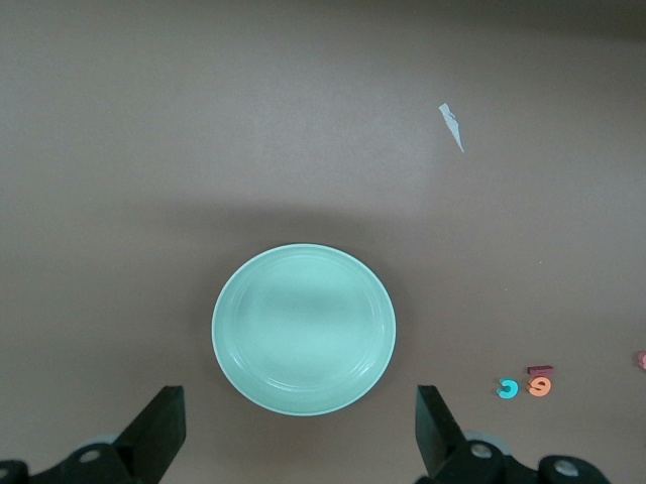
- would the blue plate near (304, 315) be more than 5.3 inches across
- Yes.
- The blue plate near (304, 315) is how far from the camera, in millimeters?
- 441 millimeters.
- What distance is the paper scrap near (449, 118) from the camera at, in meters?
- 0.411 meters.
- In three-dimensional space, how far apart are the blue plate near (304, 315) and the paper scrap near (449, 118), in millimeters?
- 265 millimeters.
